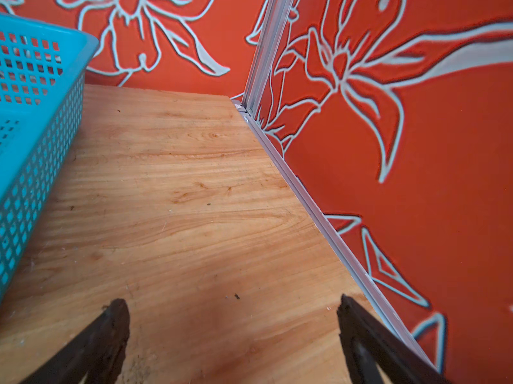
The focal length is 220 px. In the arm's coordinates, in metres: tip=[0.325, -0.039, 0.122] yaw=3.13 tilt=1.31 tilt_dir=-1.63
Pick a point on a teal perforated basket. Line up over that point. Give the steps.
Teal perforated basket: pixel (9, 63)
Going straight down, the gripper lands at: (202, 366)
Error right in the picture: about -0.279 m
Error up in the picture: about 0.263 m
Picture right, in the arm's axes = (cos(yaw), sin(yaw)) = (cos(3.13), sin(3.13)) = (-1.000, 0.012)
Picture up, in the arm's axes = (-sin(yaw), cos(yaw)) = (-0.012, -1.000)
Move = error right * picture right + error up * picture up = -0.279 * (-1.000, 0.012) + 0.263 * (-0.012, -1.000) = (0.276, -0.266) m
New position = tip + move = (0.325, -0.039) + (0.276, -0.266) = (0.601, -0.305) m
Length of the move = sqrt(0.276^2 + (-0.266)^2) = 0.383 m
Already lined up (within 0.02 m)? 0.383 >= 0.02, so no
